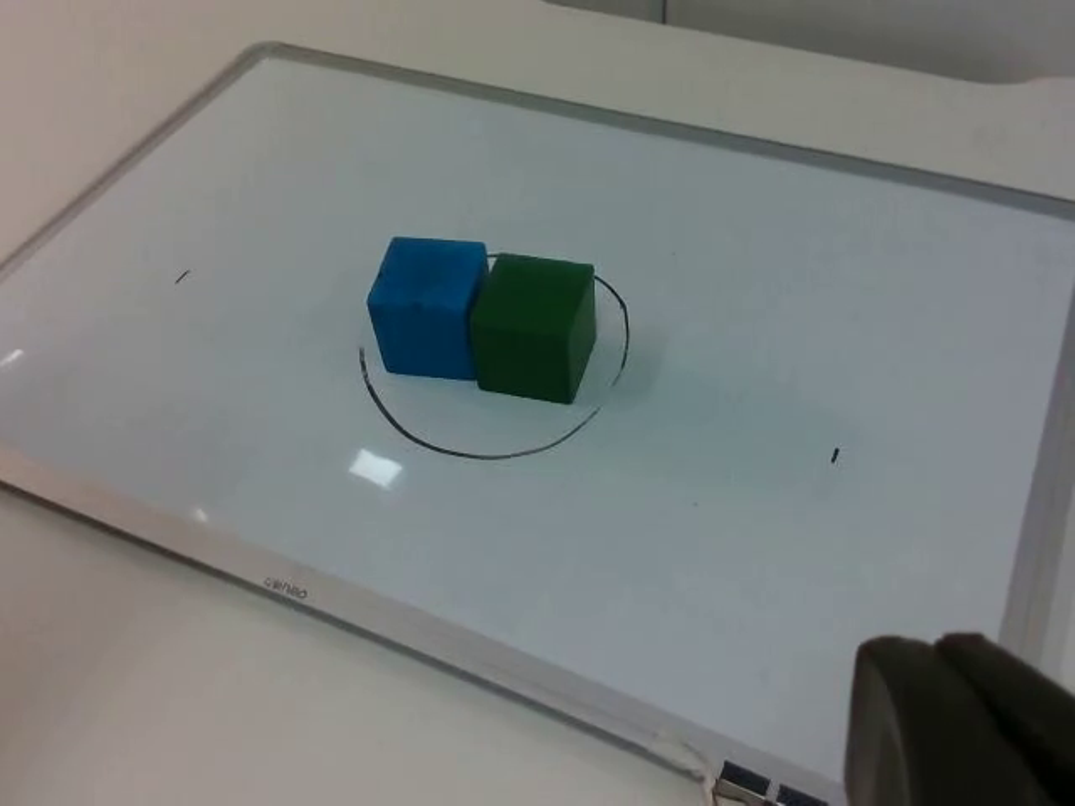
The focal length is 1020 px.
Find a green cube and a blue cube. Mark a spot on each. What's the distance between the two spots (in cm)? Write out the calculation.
Green cube: at (531, 318), depth ≈ 47.3 cm
Blue cube: at (427, 284), depth ≈ 49.0 cm
Gap in the image plane ≈ 5.3 cm
Depth gap = 49.0 − 47.3 = 1.7 cm
Distance = √(gap in the image plane² + depth gap²) = √(5.3² + 1.7²) = 5.6 cm
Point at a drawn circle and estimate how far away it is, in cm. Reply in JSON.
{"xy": [467, 423], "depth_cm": 49.8}
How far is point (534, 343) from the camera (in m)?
0.474
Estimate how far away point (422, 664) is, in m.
0.415
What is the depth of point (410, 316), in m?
0.485
